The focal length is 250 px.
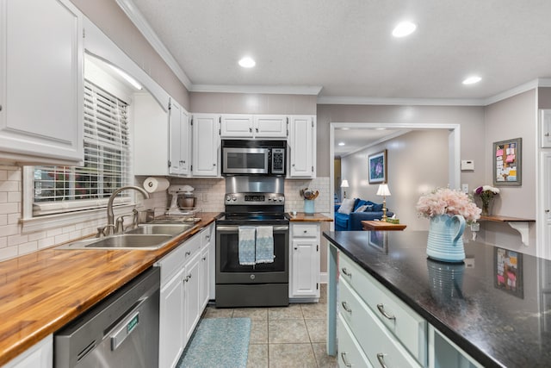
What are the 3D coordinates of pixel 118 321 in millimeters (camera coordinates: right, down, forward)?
(-604, 530, 951)

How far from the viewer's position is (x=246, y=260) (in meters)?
2.60

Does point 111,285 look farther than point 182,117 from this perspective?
No

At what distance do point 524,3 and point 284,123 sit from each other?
2125mm

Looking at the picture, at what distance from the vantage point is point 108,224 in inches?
65.4

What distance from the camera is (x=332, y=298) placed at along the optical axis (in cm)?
181

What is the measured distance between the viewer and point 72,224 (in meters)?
1.51

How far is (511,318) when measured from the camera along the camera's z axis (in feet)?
2.13

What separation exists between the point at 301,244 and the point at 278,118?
1.51m

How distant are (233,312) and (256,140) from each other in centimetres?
191

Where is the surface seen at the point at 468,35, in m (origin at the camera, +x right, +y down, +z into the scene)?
(1.58, -1.21, 2.03)

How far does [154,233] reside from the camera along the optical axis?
2.15 m

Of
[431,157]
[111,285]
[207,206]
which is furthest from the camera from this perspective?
[431,157]

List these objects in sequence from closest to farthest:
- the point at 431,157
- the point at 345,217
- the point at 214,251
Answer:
the point at 214,251 < the point at 431,157 < the point at 345,217

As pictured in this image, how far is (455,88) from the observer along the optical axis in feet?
10.3

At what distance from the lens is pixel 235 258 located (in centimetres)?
266

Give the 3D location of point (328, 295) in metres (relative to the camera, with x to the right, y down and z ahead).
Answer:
(0.39, 0.82, 1.82)

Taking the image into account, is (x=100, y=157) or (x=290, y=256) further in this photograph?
(x=290, y=256)

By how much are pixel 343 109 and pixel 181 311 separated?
310 centimetres

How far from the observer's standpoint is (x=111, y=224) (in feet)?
5.45

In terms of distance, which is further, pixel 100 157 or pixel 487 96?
pixel 487 96

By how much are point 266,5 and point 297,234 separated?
2097 millimetres

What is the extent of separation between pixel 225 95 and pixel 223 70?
17.5 inches
